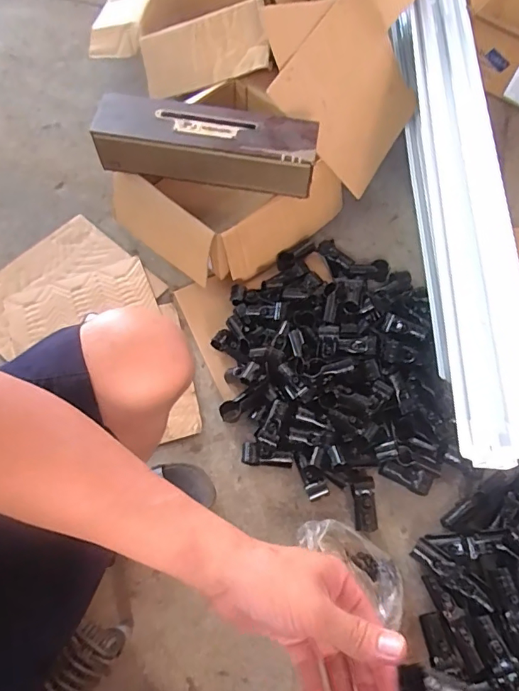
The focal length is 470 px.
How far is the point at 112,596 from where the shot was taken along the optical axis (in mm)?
698

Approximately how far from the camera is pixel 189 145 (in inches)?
31.68

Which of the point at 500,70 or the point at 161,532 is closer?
the point at 161,532

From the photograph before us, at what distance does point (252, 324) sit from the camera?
0.854 metres

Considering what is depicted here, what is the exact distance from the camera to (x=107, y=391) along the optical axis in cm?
41.0

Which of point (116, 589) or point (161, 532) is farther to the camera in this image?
point (116, 589)

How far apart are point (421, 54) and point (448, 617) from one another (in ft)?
3.472

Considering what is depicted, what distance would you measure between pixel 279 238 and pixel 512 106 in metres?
0.802

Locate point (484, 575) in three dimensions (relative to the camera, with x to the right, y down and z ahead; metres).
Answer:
(0.327, 0.335, 0.669)

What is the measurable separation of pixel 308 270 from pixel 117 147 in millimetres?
405

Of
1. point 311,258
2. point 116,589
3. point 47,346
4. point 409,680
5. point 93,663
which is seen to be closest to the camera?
point 409,680

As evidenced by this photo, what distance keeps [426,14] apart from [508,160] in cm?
36.6

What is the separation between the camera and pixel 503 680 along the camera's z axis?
2.000ft

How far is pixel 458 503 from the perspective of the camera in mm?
746

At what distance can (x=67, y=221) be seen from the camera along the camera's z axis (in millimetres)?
1000

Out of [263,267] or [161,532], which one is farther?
[263,267]

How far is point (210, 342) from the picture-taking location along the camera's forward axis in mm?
872

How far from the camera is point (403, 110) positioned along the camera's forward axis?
1.007 metres

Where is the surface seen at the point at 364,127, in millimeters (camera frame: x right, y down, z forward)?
(215, -446, 957)

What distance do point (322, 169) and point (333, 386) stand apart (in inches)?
16.68

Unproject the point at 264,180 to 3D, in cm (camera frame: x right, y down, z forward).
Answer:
(1.0, -29.3, 83.5)

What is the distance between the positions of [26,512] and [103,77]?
1.197 m

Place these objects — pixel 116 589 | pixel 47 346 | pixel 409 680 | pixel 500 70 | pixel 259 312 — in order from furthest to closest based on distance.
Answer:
pixel 500 70, pixel 259 312, pixel 116 589, pixel 47 346, pixel 409 680
